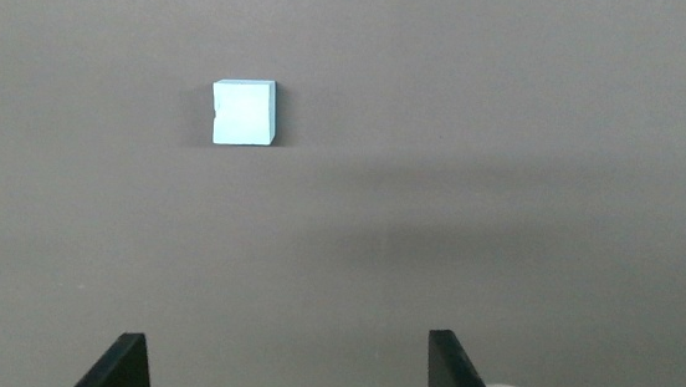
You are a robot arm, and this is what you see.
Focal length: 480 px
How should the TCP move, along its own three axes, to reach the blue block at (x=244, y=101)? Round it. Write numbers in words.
seven centimetres to the left, eleven centimetres up and thirty-three centimetres forward
